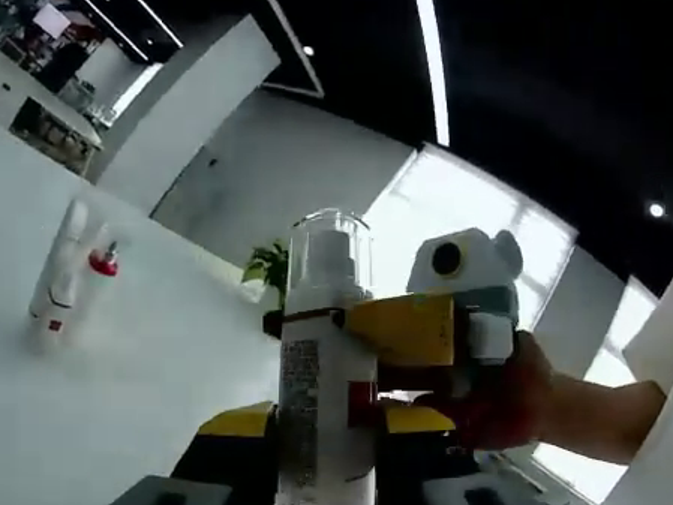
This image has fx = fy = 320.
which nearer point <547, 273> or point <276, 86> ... point <547, 273>
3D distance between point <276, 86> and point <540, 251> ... 3.46 m
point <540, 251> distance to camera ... 2.38 m
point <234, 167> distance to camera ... 3.36 m
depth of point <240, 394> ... 0.54 m
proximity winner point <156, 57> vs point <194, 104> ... point <194, 104>
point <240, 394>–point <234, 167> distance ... 3.23 m
